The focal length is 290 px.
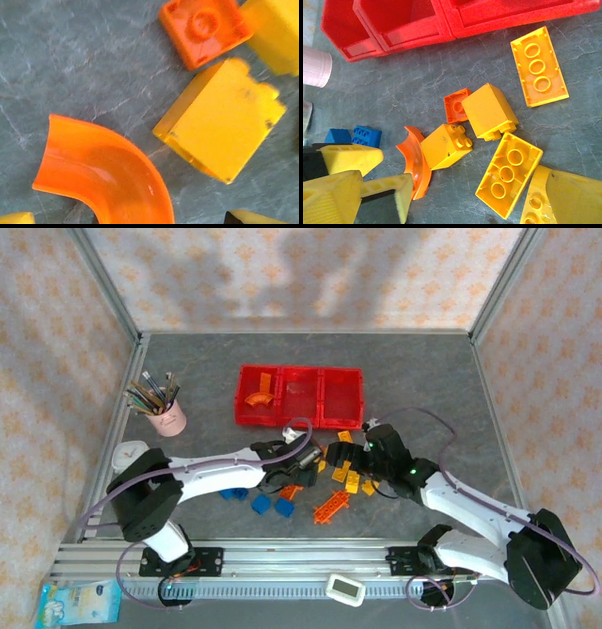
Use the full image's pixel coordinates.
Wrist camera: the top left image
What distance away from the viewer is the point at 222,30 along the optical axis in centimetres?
13.6

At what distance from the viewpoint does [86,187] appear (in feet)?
0.384

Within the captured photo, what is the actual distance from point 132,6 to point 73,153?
76mm

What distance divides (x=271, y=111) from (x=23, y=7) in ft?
0.386

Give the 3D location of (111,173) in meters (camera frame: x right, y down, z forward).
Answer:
(-0.017, 0.028, 0.126)

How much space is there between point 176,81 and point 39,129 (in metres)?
0.070

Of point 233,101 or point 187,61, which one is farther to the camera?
point 187,61

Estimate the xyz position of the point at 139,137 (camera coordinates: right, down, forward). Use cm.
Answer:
(-0.5, 1.2, 13.7)

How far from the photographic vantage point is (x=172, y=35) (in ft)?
0.442

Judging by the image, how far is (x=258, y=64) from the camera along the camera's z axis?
0.150 meters

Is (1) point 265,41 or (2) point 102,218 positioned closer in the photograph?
(2) point 102,218

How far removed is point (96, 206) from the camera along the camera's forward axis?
11.5 centimetres

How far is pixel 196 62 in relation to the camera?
13.1 centimetres

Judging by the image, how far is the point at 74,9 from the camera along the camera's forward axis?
133mm

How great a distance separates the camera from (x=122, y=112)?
136 mm

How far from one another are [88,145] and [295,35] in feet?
0.315

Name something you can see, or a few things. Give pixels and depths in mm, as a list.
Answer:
- quarter-arc orange brick [111, 188]: 125 mm
